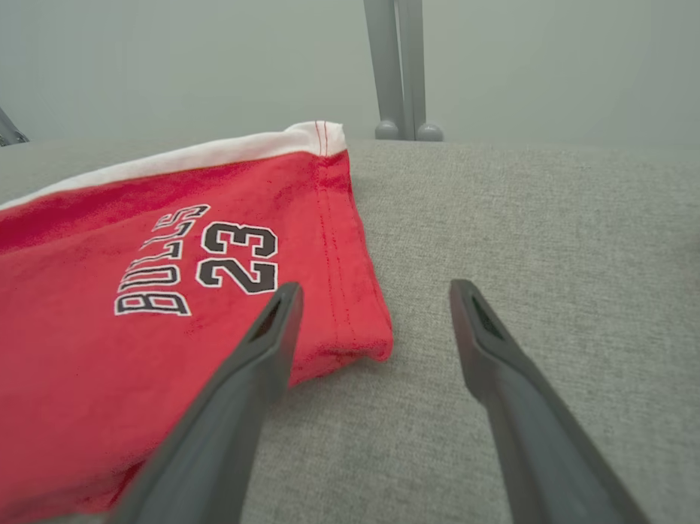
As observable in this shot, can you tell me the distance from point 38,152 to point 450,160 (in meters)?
0.437

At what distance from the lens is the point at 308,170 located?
205 millimetres

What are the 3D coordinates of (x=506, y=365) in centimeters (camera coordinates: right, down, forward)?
(3.3, 2.2, 7.7)

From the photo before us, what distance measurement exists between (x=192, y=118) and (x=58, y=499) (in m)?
0.746

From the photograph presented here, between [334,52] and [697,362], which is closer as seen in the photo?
[697,362]

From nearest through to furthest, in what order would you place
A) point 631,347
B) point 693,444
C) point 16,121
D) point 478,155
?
point 693,444 < point 631,347 < point 478,155 < point 16,121

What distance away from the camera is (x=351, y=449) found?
12.0cm

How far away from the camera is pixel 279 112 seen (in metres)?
0.644

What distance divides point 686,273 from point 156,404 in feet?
0.680

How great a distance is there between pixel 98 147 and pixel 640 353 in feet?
1.491

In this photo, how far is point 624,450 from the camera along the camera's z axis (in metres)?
0.106

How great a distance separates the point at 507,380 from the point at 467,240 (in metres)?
0.115

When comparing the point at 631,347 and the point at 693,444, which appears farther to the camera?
the point at 631,347

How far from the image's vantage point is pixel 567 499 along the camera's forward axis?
54mm

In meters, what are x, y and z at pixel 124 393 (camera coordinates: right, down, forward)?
(-0.071, 0.042, 0.118)

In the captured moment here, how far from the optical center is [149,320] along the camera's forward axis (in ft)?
0.444

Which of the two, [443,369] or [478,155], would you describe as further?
[478,155]

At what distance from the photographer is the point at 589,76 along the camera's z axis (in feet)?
1.409

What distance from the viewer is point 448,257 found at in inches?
6.82

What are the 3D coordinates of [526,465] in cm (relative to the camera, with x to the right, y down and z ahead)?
(3.0, 3.5, 6.1)

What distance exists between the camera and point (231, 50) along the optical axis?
0.592 m

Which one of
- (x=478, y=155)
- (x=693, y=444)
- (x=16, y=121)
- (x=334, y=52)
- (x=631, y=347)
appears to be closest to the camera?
(x=693, y=444)

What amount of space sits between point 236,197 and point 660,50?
0.493 m
